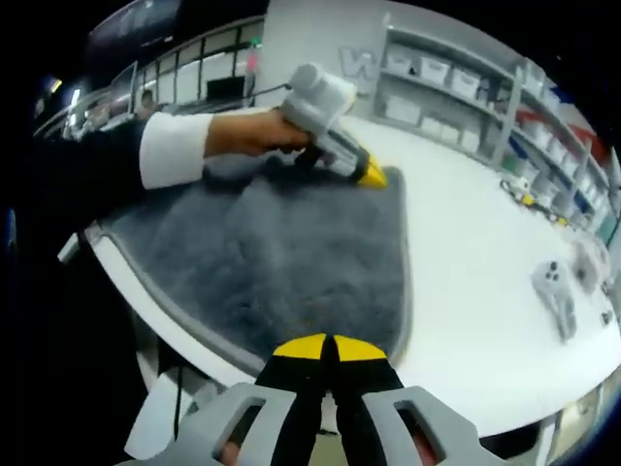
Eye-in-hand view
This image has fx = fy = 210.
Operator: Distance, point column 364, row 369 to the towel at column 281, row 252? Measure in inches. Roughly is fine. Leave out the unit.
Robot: 4
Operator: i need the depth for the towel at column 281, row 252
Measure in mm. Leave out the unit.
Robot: 161
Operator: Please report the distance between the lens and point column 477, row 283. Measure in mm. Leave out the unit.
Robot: 170
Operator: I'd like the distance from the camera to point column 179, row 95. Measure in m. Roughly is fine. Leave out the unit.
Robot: 2.85
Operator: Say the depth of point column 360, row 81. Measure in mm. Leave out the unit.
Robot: 2026
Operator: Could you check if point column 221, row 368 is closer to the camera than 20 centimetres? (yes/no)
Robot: yes
